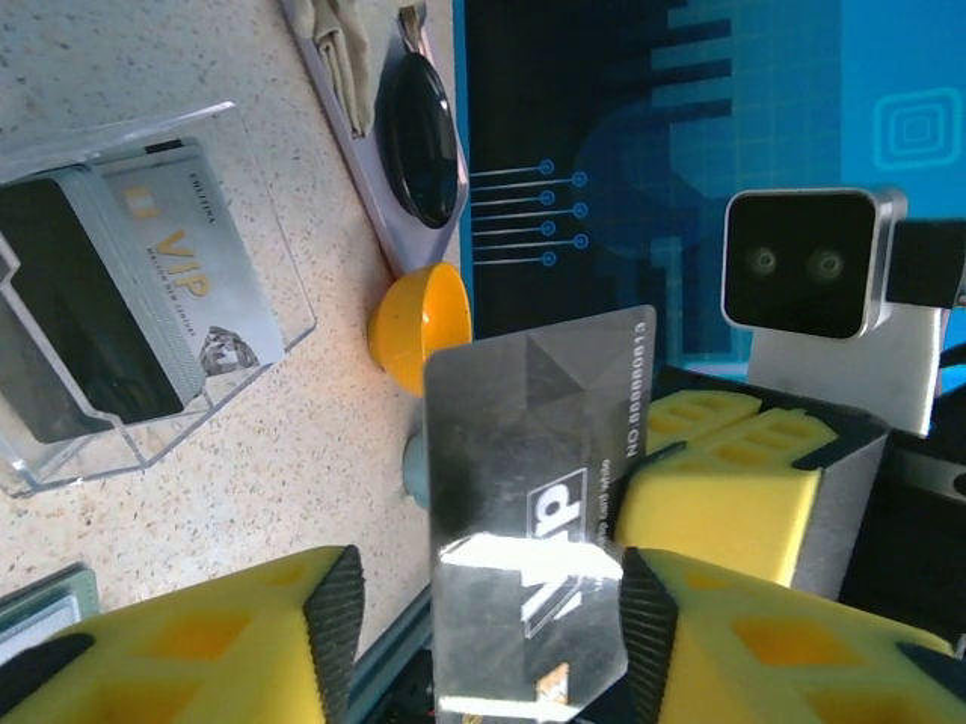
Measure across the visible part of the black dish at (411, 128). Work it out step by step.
True size: about 14.4 cm
Opposite edges: (401, 56), (433, 228)
Size in the image = sqrt((433 - 401)^2 + (228 - 56)^2) = 175 px
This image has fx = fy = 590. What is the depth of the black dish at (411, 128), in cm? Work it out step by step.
Depth = focal length * true size / size in the image = 590 * 14.4 / 175 = 48.5 cm
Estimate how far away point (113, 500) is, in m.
0.246
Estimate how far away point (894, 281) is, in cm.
15.6
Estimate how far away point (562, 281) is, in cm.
72.0
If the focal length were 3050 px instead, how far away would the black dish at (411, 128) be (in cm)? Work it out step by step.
Depth = focal length * true size / size in the image = 3050 * 14.4 / 175 = 251.0 cm
